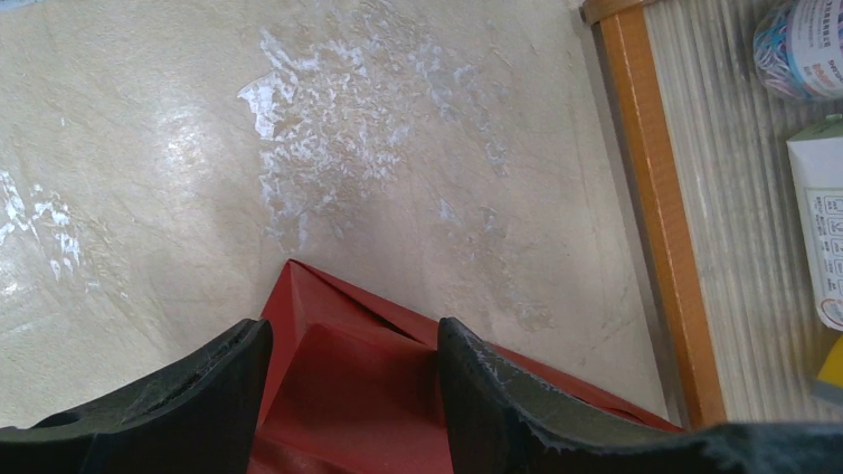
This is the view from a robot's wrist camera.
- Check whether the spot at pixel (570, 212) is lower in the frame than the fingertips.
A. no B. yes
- A
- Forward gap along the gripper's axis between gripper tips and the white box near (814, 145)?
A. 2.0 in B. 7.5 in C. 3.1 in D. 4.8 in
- D
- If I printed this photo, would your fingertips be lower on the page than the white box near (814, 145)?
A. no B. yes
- B
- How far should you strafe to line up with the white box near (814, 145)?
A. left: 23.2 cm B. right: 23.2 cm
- B
